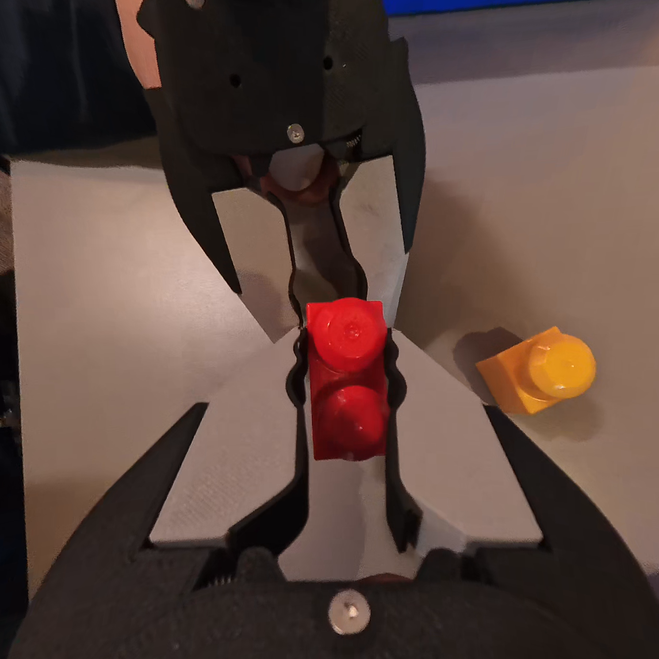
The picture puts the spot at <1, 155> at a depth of 27 centimeters.
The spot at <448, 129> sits 23 centimeters from the camera.
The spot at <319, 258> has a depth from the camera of 22 centimeters.
